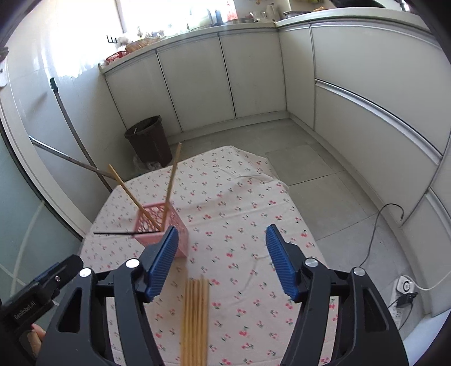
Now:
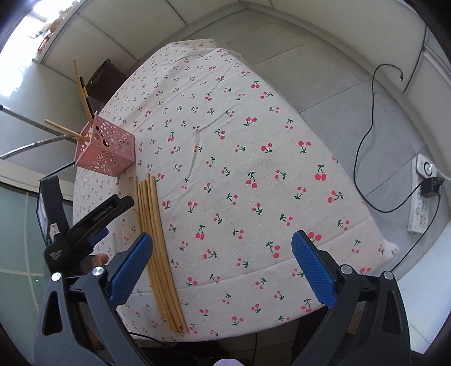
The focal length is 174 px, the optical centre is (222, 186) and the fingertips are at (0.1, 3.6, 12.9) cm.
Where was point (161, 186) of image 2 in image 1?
[214, 290]
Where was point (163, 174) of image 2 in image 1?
[218, 282]
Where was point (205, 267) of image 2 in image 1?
[242, 353]
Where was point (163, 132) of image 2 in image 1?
[222, 245]
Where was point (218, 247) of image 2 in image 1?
[256, 341]
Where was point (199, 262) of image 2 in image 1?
[237, 349]
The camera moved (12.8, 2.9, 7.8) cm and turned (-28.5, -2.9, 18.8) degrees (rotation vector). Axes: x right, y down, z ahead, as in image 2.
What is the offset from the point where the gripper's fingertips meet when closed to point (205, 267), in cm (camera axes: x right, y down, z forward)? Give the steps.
Same point in image 1: (242, 353)
Lens distortion: too large to triangulate
Depth ≈ 19.2 cm
Right of the camera ≈ -2.0 cm
Down from the camera ≈ 9.7 cm
From the fingertips = (right, down, depth) − fingertips = (-2.0, 9.7, 19.2) − (0.1, 3.6, 12.9) = (-2.1, 6.1, 6.3) cm
Between the fingers? no
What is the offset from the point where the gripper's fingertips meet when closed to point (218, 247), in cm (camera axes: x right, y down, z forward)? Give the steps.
Same point in image 1: (256, 341)
Lens distortion: too large to triangulate
Depth ≈ 19.1 cm
Right of the camera ≈ -0.4 cm
Down from the camera ≈ 7.0 cm
From the fingertips = (right, down, depth) − fingertips = (-0.4, 7.0, 19.1) − (0.1, 3.6, 12.9) = (-0.5, 3.4, 6.2) cm
Between the fingers? no
